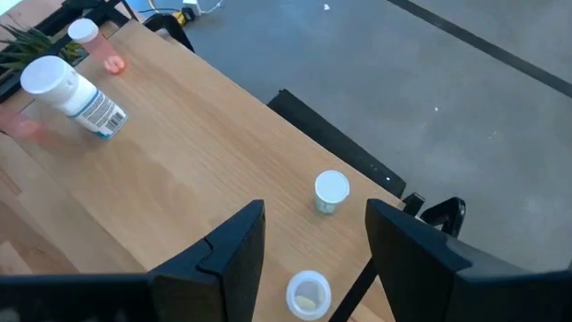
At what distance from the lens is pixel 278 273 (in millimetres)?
270

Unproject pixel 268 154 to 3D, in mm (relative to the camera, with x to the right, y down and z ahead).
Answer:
(-18, -7, 312)

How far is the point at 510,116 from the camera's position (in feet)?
4.555

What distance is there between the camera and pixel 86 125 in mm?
294

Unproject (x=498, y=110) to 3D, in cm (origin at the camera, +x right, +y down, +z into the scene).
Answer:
(102.4, -24.4, 140.3)

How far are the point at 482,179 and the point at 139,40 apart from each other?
1.418m

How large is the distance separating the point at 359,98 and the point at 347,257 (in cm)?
130.8

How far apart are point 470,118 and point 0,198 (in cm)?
163.8

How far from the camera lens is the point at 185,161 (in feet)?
1.033

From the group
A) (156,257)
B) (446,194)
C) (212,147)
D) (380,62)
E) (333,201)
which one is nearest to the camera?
(333,201)

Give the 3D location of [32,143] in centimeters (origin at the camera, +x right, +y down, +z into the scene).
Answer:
(-28.0, -1.9, 33.2)

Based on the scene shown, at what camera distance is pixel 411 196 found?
0.875 feet

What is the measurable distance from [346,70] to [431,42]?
490 mm

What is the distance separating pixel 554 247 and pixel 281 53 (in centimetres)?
150.9

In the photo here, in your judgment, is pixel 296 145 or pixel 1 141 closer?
pixel 296 145

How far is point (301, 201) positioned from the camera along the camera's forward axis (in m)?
0.292

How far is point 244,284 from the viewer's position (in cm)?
7.5

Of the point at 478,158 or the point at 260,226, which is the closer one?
the point at 260,226

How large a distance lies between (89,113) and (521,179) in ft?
5.206

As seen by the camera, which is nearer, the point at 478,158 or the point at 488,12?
the point at 478,158

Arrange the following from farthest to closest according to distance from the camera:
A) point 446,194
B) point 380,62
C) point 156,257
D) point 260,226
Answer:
point 380,62
point 446,194
point 156,257
point 260,226

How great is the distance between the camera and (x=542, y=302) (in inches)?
1.56

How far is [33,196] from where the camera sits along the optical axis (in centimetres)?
46.8
